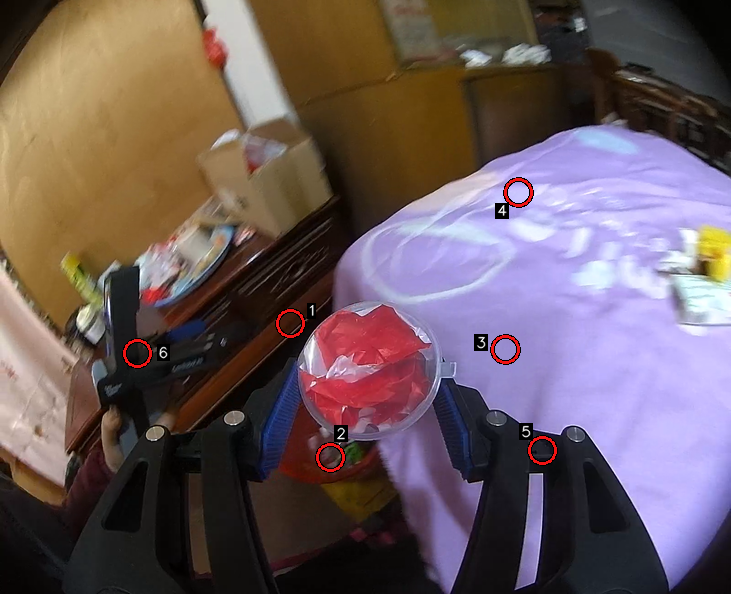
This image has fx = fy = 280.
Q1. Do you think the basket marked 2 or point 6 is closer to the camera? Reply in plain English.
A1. Point 6 is closer to the camera.

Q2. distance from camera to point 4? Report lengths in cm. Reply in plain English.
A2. Maybe 30.0 cm.

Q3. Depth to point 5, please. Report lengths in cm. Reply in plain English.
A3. It's about 6.2 cm away.

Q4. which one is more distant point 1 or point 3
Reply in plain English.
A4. Point 1 is the farther one.

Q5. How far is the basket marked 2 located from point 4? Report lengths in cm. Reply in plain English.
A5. Around 48.8 cm, point to point.

